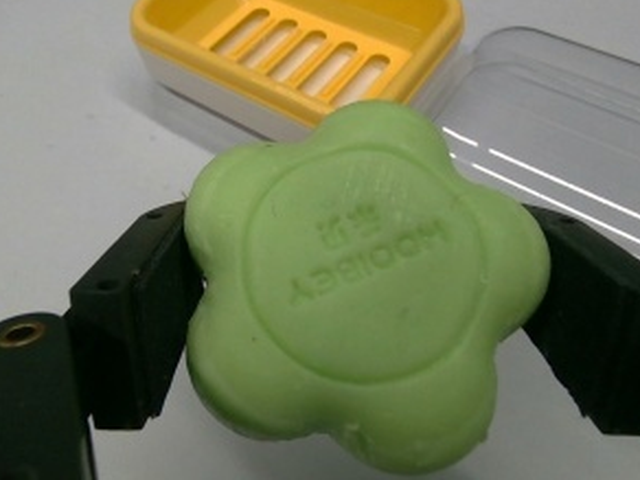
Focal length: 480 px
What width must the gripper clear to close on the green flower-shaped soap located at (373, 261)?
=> ~5.6 cm
